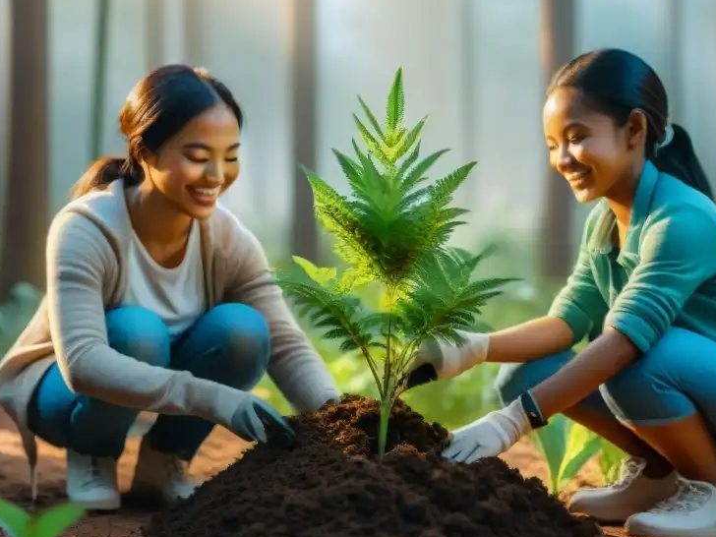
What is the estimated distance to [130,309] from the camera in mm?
3047

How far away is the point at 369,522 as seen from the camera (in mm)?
2359

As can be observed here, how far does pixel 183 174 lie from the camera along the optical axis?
2.90 meters

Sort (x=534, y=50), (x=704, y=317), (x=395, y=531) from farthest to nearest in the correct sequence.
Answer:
(x=534, y=50) > (x=704, y=317) > (x=395, y=531)

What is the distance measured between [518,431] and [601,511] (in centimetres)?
57

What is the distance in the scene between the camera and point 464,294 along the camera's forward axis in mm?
2584

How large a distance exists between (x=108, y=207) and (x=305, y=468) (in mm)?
1043

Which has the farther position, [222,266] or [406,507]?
[222,266]

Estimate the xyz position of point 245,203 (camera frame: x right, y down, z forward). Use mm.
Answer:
(-3608, -2096, 33371)

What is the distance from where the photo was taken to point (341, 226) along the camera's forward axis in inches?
104

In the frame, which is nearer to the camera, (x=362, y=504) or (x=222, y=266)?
(x=362, y=504)

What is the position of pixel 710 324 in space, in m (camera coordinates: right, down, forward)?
(0.95, 0.15, 2.81)

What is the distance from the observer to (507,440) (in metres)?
2.60

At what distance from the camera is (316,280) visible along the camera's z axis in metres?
2.70

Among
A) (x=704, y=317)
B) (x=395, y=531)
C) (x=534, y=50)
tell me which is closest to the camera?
(x=395, y=531)

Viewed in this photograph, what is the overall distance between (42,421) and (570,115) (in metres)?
1.82

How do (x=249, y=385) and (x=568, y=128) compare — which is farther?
(x=249, y=385)

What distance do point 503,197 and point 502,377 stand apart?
98.9 ft

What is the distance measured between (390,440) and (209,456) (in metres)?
1.84

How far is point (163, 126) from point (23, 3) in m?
5.76

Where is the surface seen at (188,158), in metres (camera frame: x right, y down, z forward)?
(-0.47, -0.31, 2.90)

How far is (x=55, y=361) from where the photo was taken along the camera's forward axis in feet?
10.5

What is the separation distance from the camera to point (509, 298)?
28.4 feet
